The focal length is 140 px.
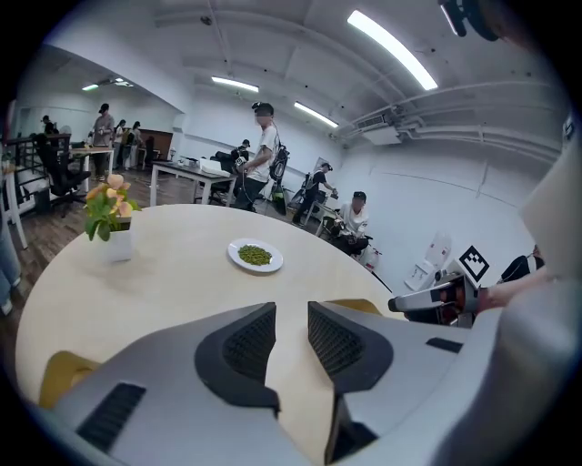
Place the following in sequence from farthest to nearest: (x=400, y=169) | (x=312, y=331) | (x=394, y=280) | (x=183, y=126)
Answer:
(x=183, y=126) → (x=400, y=169) → (x=394, y=280) → (x=312, y=331)

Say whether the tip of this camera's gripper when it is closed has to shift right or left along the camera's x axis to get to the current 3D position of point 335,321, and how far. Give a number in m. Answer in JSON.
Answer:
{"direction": "right", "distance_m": 0.020}

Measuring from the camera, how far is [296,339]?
0.198 m

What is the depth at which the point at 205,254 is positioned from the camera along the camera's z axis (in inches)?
11.81

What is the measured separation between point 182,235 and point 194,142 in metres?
5.249

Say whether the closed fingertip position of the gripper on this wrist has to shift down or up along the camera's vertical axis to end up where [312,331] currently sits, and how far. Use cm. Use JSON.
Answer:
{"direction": "down", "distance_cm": 2.7}

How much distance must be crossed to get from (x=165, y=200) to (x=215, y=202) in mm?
986

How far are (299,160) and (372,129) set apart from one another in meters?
2.412

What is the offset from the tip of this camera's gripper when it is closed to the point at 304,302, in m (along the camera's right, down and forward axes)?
(0.023, 0.098, 0.175)

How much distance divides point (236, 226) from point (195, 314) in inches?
14.86

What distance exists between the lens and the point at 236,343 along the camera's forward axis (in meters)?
0.062

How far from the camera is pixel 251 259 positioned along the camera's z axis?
341 millimetres

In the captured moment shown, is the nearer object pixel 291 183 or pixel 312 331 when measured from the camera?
pixel 312 331

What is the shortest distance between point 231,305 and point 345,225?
6.027 feet

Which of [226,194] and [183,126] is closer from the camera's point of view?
[226,194]

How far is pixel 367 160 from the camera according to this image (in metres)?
3.309

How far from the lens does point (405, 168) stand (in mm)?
2180

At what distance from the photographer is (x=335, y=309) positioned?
0.092m

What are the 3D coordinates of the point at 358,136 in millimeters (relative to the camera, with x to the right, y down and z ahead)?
(2105, -3021, 3421)

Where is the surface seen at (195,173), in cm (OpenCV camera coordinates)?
(-100.4, -64.6, 121.1)

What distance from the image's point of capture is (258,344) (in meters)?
0.080

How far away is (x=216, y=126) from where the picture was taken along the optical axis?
3.405 metres

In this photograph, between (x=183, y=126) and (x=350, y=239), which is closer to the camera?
(x=350, y=239)

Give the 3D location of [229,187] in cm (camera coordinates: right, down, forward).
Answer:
(-113.2, -87.1, 237.7)

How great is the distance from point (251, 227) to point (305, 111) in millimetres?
4547

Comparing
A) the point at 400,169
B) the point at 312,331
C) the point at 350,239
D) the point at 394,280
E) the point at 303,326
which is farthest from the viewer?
the point at 400,169

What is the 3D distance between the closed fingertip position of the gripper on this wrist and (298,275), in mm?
270
